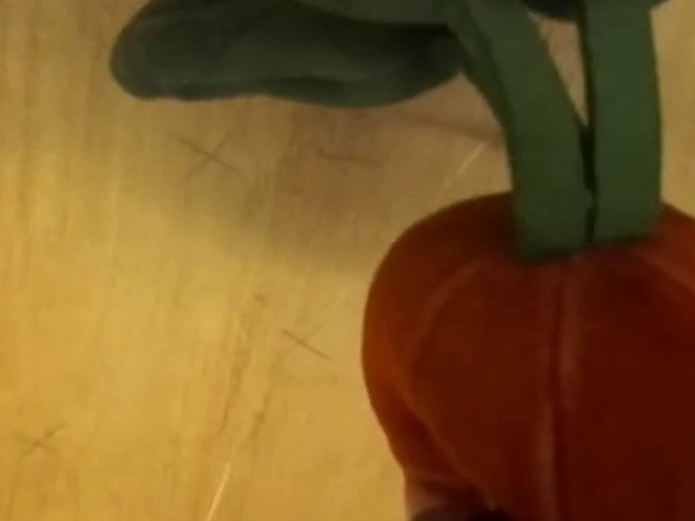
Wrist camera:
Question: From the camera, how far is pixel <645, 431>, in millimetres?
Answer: It's about 124 millimetres away.

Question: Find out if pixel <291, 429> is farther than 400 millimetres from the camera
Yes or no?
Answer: No

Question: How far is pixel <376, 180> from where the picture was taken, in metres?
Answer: I'd say 0.292 metres.

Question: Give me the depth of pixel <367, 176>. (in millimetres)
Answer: Somewhere near 291 millimetres.

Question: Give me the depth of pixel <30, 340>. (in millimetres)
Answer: Its depth is about 305 millimetres.

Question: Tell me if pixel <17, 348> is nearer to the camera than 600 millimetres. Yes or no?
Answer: Yes

